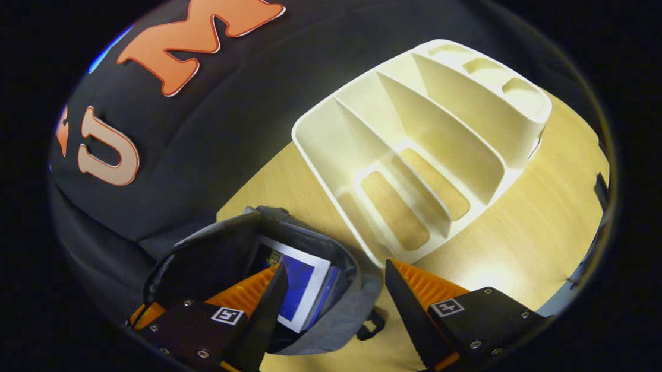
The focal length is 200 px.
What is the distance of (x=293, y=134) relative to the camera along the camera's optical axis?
0.248 m

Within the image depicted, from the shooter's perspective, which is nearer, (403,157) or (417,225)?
(417,225)

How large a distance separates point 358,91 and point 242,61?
318 millimetres

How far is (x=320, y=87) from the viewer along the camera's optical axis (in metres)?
0.484

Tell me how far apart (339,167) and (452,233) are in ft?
0.761

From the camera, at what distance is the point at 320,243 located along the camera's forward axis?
29.0 centimetres

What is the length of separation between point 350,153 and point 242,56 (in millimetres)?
377

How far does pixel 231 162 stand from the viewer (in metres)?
0.571

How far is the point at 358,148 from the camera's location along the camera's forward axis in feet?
1.057

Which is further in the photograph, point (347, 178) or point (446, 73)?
point (347, 178)

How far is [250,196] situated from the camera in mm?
601

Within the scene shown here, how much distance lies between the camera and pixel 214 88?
1.131 ft

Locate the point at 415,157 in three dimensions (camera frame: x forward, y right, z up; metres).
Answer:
(0.339, 0.163, 0.063)

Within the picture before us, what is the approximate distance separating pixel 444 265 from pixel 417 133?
0.258m

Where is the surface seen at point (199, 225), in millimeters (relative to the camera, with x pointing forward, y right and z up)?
(705, -605, -208)

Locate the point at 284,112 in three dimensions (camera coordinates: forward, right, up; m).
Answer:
(0.507, -0.134, 0.246)

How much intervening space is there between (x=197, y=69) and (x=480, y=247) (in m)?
0.686

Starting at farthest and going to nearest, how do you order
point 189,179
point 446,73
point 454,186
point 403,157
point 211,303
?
point 189,179 > point 403,157 > point 454,186 > point 446,73 > point 211,303

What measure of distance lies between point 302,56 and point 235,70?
176 millimetres

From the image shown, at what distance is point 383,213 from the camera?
31.9cm

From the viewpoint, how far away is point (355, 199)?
34.9 centimetres

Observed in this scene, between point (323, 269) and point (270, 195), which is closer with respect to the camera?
point (323, 269)

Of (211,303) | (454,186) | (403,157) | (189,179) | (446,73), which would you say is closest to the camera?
(211,303)
